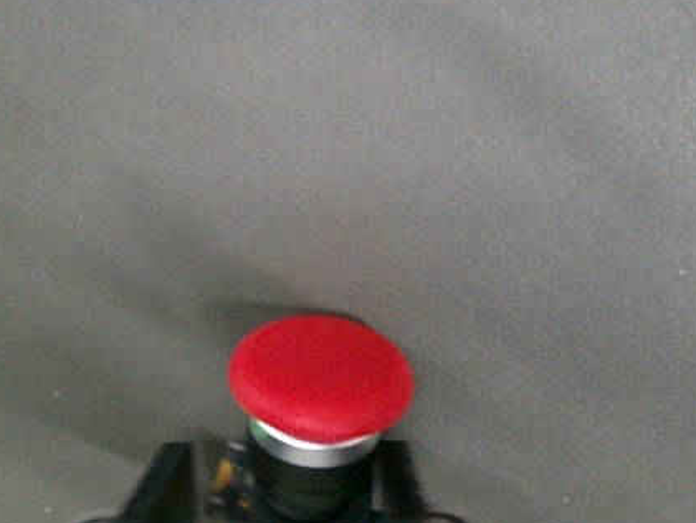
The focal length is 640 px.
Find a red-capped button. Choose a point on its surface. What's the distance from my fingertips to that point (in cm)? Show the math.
Where the fingertips would meet: pixel (287, 504), depth ≈ 16.4 cm
Red-capped button: pixel (319, 378), depth ≈ 13.0 cm
Forward = object depth − fingertip depth = 13.0 − 16.4 = -3.4 cm
Right of the fingertips ≈ 0.9 cm
Down from the fingertips ≈ -3.9 cm
Straight-line distance = √(forward² + right² + down²) = √((-3.4)² + 0.9² + (-3.9)²) = 5.3 cm
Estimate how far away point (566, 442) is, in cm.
15.6
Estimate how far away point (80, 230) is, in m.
0.15
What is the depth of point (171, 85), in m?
0.14
